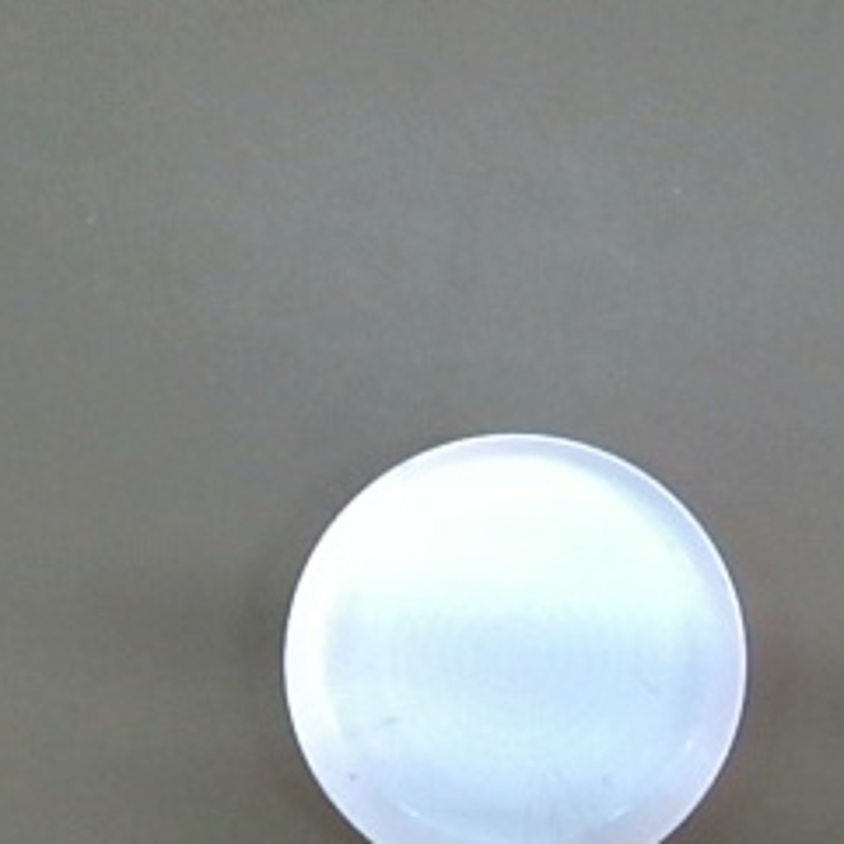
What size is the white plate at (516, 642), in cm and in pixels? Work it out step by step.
Actual span ~ 18.5 cm
Edge pixels: (353, 500), (678, 825)
Apparent span = sqrt((678 - 353)**2 + (825 - 500)**2) = 460 px
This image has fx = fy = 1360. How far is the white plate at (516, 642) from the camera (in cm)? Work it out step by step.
Depth = focal length * actual span / apparent span = 1360 * 18.5 / 460 = 54.7 cm
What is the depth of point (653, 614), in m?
0.55
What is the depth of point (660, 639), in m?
0.55
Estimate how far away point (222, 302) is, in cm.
55.7
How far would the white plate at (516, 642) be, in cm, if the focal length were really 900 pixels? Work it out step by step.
Depth = focal length * actual span / apparent span = 900 * 18.5 / 460 = 36.2 cm
